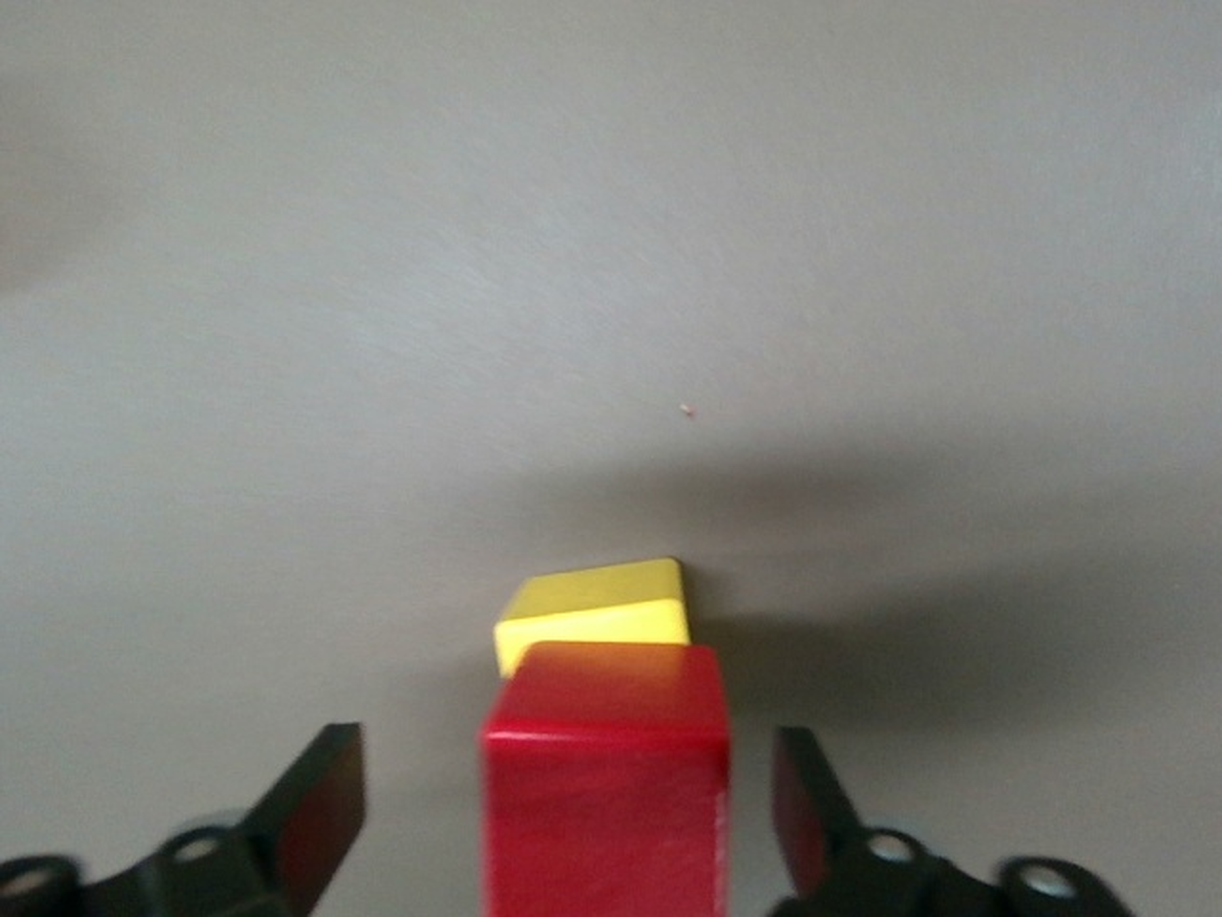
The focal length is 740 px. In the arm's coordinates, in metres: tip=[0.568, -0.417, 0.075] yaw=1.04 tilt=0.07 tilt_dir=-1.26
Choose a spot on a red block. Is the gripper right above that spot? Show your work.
Red block: at (608, 774)
Spot straight below the gripper: (570, 746)
Gap right in the image ≈ 0.010 m
Gap up in the image ≈ 0.003 m
Image right, in the arm's axes = (cos(yaw), sin(yaw)) = (cos(1.04), sin(1.04)) = (0.506, 0.862)
Image up, in the arm's axes = (-sin(yaw), cos(yaw)) = (-0.862, 0.506)
Move = gap right × image right + gap up × image up = 0.010 × (0.506, 0.862) + 0.003 × (-0.862, 0.506) = (0.002, 0.010) m
Target = tip + move = (0.568, -0.417) + (0.002, 0.010) = (0.570, -0.407) m
Length of the move = √(0.002² + 0.010²) = 0.010 m
Lined up (within 0.02 m)? 0.010 < 0.02, so yes
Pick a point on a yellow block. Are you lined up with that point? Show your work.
Yellow block: at (596, 608)
Spot straight below the gripper: (570, 746)
Gap right in the image ≈ 0.003 m
Gap up in the image ≈ 0.017 m
Image right, in the arm's axes = (cos(yaw), sin(yaw)) = (cos(1.04), sin(1.04)) = (0.506, 0.862)
Image up, in the arm's axes = (-sin(yaw), cos(yaw)) = (-0.862, 0.506)
Move = gap right × image right + gap up × image up = 0.003 × (0.506, 0.862) + 0.017 × (-0.862, 0.506) = (-0.013, 0.011) m
Target = tip + move = (0.568, -0.417) + (-0.013, 0.011) = (0.555, -0.406) m
Length of the move = √((-0.013)² + 0.011²) = 0.017 m
Lined up (within 0.02 m)? 0.017 < 0.02, so yes
